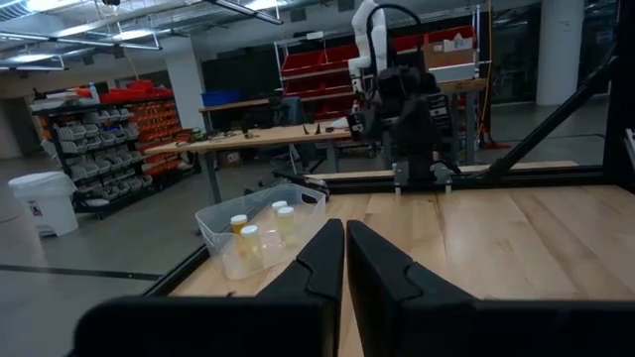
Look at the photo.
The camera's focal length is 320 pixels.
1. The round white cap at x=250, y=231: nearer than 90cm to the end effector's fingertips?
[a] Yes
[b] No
a
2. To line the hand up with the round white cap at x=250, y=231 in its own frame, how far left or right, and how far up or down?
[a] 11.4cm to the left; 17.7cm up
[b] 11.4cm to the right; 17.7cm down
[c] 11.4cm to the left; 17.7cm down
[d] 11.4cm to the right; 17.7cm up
c
